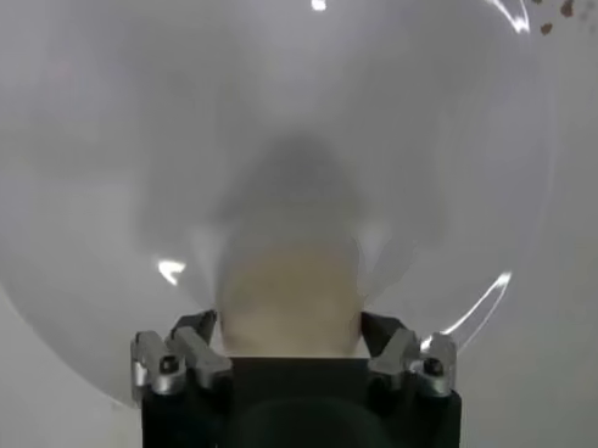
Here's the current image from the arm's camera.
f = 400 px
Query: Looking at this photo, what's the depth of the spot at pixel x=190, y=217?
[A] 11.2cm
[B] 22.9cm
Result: B
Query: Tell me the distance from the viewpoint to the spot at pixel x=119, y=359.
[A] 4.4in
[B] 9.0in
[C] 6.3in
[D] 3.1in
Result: B
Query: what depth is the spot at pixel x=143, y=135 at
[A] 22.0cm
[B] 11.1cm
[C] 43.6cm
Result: A
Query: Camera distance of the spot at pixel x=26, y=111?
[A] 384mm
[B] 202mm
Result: B
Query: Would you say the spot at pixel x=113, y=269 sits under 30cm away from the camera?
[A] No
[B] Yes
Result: B
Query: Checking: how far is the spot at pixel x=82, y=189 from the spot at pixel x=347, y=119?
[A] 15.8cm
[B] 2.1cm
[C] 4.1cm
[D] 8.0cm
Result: A
